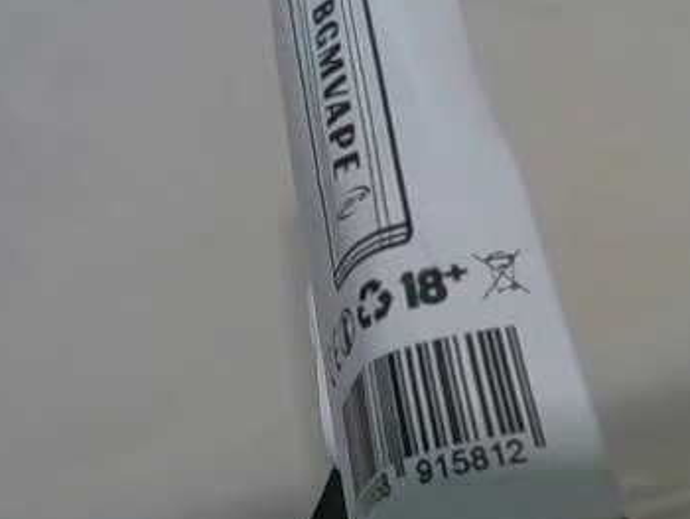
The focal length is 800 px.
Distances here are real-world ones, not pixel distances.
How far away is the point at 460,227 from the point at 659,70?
0.747ft

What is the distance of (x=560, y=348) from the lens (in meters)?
0.07

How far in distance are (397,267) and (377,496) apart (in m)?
0.02

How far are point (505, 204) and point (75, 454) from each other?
0.17 meters

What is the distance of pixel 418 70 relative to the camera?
83mm

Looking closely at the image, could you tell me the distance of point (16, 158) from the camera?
11.34 inches

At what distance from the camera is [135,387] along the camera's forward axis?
21.9 cm

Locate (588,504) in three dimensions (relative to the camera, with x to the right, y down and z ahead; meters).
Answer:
(0.019, 0.019, 0.061)

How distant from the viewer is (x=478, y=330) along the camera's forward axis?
6.5 centimetres

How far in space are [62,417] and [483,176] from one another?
6.91 inches

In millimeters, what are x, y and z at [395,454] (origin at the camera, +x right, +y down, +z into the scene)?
(4, 16, 64)

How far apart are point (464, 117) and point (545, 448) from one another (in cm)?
3.4

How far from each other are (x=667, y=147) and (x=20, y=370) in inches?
8.03

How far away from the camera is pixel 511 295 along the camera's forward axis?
0.221 feet

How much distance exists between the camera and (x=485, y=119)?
8.1 cm

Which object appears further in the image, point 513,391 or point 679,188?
point 679,188

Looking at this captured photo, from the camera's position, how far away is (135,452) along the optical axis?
0.21 m

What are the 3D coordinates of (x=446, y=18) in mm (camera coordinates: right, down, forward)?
(11, -26, 88)

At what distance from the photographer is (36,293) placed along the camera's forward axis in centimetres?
24.4

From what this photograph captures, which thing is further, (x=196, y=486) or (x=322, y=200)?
(x=196, y=486)

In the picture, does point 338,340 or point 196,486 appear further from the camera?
point 196,486
